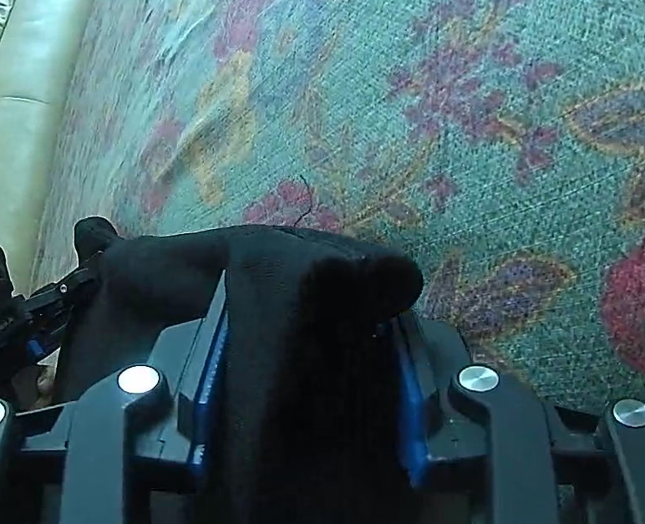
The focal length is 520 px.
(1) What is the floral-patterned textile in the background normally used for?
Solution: A patterned textile like that is normally used to cover and decorate a surface in a home.
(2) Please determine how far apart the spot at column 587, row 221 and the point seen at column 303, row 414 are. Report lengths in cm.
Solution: Around 6.3 centimeters.
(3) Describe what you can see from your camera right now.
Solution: A piece of black fabric is bunched up between the dark jaws of my gripper, which have blue inner pads. Behind it is a teal textile with red, purple and yellow floral designs. A pale, smooth surface runs along the upper left edge, and part of another dark gripper shows at the left.
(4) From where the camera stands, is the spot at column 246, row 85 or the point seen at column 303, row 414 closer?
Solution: The point seen at column 303, row 414.
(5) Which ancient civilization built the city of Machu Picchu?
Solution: Machu Picchu was built by the Inca civilization.
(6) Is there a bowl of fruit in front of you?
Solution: No, there isn't one.
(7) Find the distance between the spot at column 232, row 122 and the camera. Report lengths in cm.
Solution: Around 21.6 centimeters.
